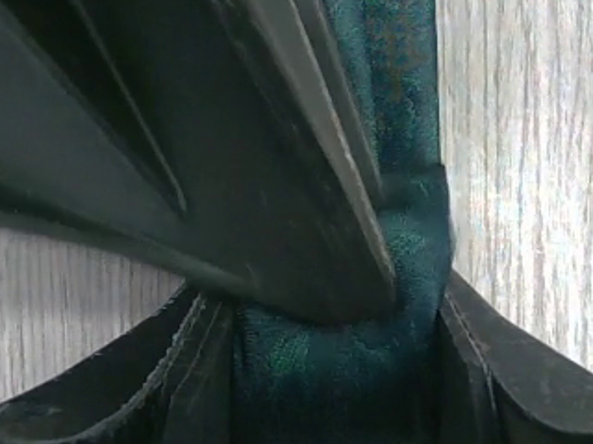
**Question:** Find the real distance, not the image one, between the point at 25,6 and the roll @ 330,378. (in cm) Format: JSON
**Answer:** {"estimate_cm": 7.5}

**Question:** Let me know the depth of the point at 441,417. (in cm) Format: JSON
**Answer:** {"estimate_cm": 11.1}

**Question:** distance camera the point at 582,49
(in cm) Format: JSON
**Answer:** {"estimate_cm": 14.9}

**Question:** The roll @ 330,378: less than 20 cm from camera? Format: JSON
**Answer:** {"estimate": true}

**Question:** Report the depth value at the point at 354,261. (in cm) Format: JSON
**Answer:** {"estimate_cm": 11.0}

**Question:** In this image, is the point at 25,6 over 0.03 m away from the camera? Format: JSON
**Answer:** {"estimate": true}

